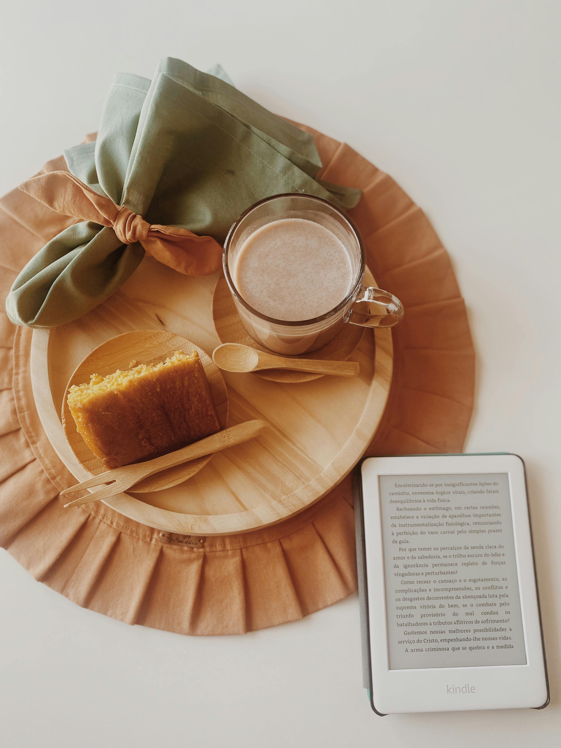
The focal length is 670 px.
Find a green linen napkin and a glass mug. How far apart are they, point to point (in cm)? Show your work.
Green linen napkin: pixel (165, 180), depth ≈ 43.7 cm
Glass mug: pixel (335, 318), depth ≈ 39.3 cm
Difference across the image ≈ 14.3 cm
Depth difference = 43.7 − 39.3 = 4.4 cm
Total distance = √(difference across the image² + depth difference²) = √(14.3² + 4.4²) = 15.0 cm
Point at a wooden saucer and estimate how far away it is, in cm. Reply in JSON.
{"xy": [123, 360], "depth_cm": 43.3}
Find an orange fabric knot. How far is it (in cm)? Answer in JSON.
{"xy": [127, 224], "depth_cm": 42.0}
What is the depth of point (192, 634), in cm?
43.3
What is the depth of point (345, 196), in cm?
48.3
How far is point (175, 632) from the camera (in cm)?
43.3
